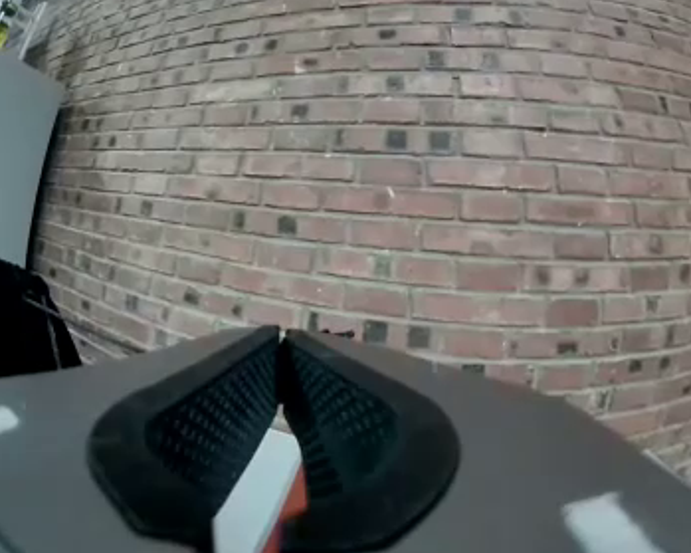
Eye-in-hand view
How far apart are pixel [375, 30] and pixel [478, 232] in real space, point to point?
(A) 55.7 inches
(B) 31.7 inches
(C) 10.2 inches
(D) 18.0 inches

D

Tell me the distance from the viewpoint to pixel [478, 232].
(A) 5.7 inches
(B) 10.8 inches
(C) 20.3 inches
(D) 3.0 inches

C

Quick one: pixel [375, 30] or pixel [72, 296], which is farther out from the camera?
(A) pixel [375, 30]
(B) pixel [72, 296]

B

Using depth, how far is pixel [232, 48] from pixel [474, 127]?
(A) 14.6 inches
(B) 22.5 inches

B

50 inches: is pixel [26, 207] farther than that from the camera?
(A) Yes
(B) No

B

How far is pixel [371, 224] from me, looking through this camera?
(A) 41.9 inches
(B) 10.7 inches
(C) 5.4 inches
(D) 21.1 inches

D

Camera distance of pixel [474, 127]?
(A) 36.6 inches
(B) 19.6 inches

B

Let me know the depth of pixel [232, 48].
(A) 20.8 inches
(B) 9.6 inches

A

